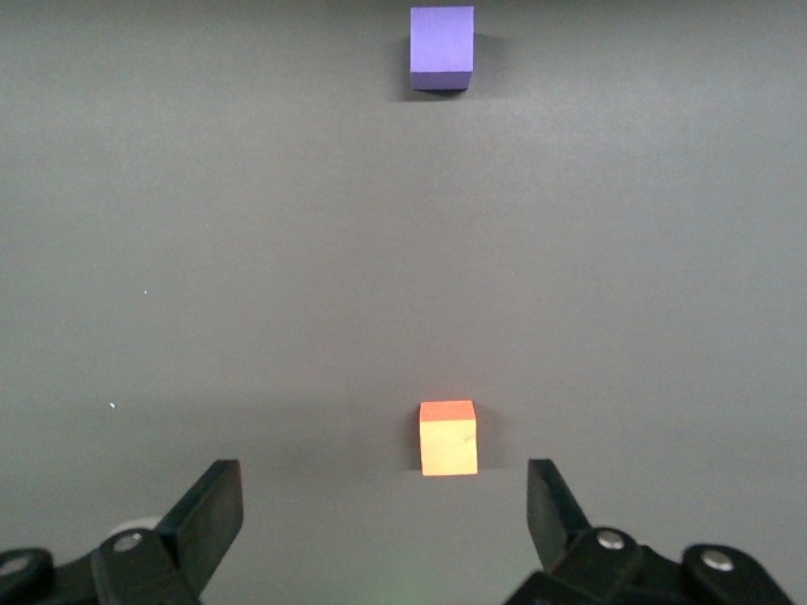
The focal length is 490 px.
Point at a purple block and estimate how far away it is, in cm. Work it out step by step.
Position in the image: (441, 48)
Edges: (409, 49), (473, 49)
Apparent span = 473 - 409 = 64 px
Actual span: about 6.3 cm
Distance from the camera = focal length * actual span / apparent span = 490 * 6.3 / 64 = 48.2 cm
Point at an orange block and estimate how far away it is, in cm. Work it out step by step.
Position in the image: (447, 439)
Edges: (447, 401), (449, 476)
Apparent span = sqrt((449 - 447)^2 + (476 - 401)^2) = 75 px
Actual span: about 8.3 cm
Distance from the camera = focal length * actual span / apparent span = 490 * 8.3 / 75 = 54.2 cm
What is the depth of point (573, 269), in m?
0.555
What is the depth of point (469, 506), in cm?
60.4
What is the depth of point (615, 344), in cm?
56.5
